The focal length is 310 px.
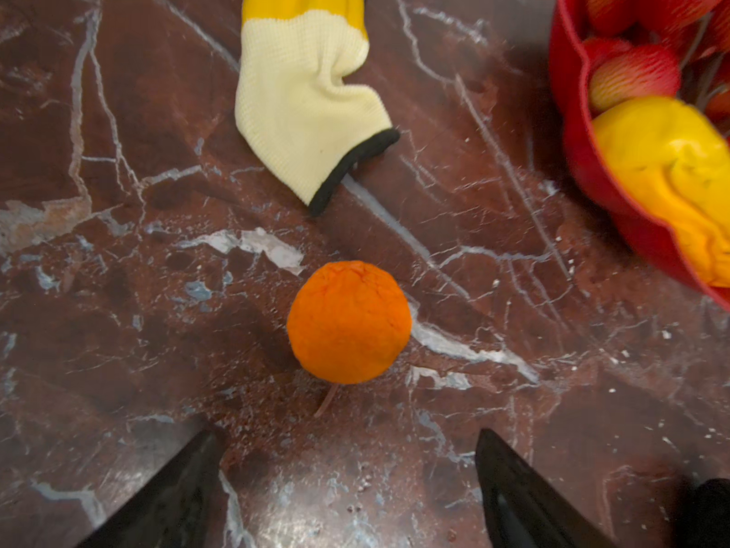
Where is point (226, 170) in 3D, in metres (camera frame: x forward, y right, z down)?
(0.144, -0.067, -0.047)

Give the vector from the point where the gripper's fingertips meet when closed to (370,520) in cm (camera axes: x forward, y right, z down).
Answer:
(4.6, 0.9, 5.4)

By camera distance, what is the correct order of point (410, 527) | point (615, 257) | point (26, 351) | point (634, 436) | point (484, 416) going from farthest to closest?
point (615, 257)
point (634, 436)
point (484, 416)
point (410, 527)
point (26, 351)

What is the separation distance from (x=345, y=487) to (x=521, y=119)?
0.230m

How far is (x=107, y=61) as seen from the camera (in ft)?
0.442

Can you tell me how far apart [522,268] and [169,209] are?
0.635 ft

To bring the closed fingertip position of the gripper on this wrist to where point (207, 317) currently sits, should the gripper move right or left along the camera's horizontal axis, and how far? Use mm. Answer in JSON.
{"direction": "left", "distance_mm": 63}

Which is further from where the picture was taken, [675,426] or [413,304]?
[675,426]

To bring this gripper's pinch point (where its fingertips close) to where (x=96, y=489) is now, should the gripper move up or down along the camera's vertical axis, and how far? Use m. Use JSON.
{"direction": "down", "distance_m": 0.026}

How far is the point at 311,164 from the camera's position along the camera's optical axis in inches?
5.44

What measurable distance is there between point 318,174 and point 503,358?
13.6 cm

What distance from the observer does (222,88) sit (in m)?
0.150

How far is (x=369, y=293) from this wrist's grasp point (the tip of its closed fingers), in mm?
49

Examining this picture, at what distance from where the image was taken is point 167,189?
0.134m

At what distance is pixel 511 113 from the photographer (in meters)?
0.210

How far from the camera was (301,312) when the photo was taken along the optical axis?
0.372 ft

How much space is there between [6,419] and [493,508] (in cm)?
16.8

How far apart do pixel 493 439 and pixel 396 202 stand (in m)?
0.117

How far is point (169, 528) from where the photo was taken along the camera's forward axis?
70 millimetres

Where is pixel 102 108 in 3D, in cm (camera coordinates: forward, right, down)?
(13.1, -11.9, -7.0)

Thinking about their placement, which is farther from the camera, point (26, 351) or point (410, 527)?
point (410, 527)

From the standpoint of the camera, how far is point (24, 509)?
0.102 m

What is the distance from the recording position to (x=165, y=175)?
13.5 cm

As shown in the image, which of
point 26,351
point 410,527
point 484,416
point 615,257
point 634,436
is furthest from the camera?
point 615,257

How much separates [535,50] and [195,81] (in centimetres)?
23.0

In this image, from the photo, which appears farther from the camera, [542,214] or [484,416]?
[542,214]

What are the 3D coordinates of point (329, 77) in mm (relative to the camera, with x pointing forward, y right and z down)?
(138, -16, -83)
